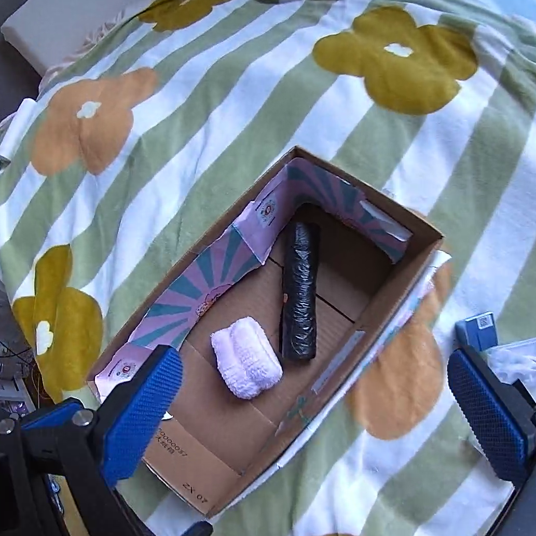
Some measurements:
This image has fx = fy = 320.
Looking at the picture, would you say the cardboard box at (218,442) is left or right of the black bag roll?
a. right b. left
Answer: b
Does the black bag roll measure narrower than 2 cm?
a. No b. Yes
Answer: a
Moving the cardboard box at (218,442) horizontally to reach the small blue box at (477,332): right or left?
a. left b. right
Answer: b
With the small blue box at (477,332) as the reference, is the cardboard box at (218,442) down or up on screen?
a. down b. up
Answer: a
